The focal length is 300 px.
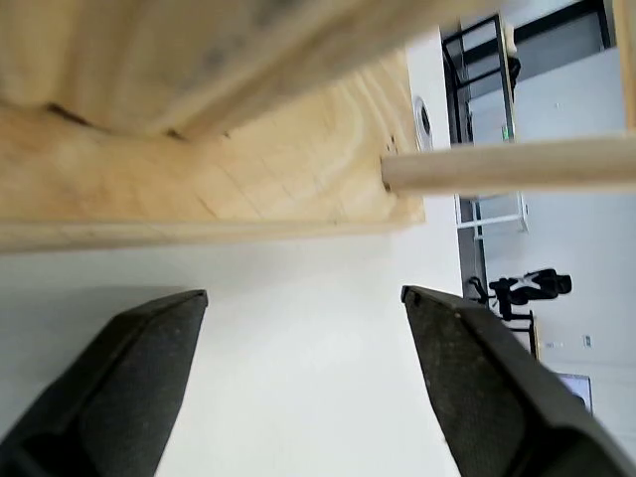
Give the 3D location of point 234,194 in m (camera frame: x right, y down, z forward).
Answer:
(-0.025, -0.022, 0.095)

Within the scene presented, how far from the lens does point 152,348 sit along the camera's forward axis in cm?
6.8

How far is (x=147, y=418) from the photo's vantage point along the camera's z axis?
0.068 meters

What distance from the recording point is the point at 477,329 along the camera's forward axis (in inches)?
2.51

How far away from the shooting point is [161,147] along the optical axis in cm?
8.0

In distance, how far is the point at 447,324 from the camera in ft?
0.238

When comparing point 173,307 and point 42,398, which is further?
point 173,307

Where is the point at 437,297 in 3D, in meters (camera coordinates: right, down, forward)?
(0.033, 0.009, 0.080)

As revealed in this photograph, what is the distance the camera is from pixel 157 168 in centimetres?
7.9

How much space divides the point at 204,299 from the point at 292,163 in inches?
2.47

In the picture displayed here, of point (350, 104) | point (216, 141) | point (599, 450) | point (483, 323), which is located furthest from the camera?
point (350, 104)

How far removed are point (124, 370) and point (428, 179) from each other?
18.1cm

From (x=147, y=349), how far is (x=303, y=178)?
84mm

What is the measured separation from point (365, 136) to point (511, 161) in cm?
8.1

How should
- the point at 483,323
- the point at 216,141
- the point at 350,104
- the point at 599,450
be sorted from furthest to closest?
the point at 350,104, the point at 216,141, the point at 483,323, the point at 599,450

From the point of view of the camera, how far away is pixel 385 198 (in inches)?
7.57

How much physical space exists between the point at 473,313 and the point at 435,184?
138 millimetres

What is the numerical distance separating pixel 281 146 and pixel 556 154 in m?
0.144

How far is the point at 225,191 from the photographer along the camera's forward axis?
3.63 inches

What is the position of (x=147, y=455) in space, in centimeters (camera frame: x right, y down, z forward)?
(-3.8, 4.4, 6.8)

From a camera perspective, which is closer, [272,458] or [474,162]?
[272,458]

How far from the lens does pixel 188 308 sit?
8.0 cm

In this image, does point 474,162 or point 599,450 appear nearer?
point 599,450
